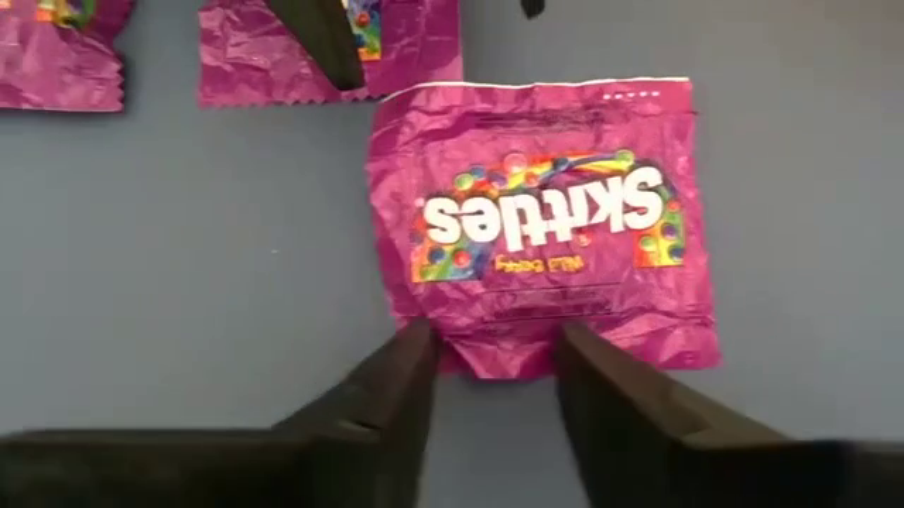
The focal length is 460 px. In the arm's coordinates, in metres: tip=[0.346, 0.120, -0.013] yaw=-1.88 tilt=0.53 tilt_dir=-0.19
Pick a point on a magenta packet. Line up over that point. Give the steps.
Magenta packet: at (538, 209)
Where the gripper would land: (500, 333)
Offset right in the image ≈ 0.008 m
Offset up in the image ≈ 0.027 m
Image right, in the arm's axes = (cos(yaw), sin(yaw)) = (cos(-1.88), sin(-1.88)) = (-0.304, -0.953)
Image up, in the arm's axes = (-sin(yaw), cos(yaw)) = (0.953, -0.304)
Move = offset right × image right + offset up × image up = 0.008 × (-0.304, -0.953) + 0.027 × (0.953, -0.304) = (0.023, -0.016) m
New position = tip + move = (0.346, 0.120) + (0.023, -0.016) = (0.369, 0.104) m
Length of the move = √(0.023² + (-0.016)²) = 0.028 m
Lined up already (within 0.02 m)? 0.028 ≥ 0.02, so no
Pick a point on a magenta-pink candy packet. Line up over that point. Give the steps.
Magenta-pink candy packet: at (61, 76)
Where the gripper would land: (500, 333)
Offset right in the image ≈ -0.108 m
Offset up in the image ≈ 0.062 m
Image right, in the arm's axes = (cos(yaw), sin(yaw)) = (cos(-1.88), sin(-1.88)) = (-0.304, -0.953)
Image up, in the arm's axes = (-sin(yaw), cos(yaw)) = (0.953, -0.304)
Move = offset right × image right + offset up × image up = -0.108 × (-0.304, -0.953) + 0.062 × (0.953, -0.304) = (0.092, 0.084) m
New position = tip + move = (0.346, 0.120) + (0.092, 0.084) = (0.438, 0.204) m
Length of the move = √(0.092² + 0.084²) = 0.125 m
Lined up already (within 0.02 m)? 0.125 ≥ 0.02, so no
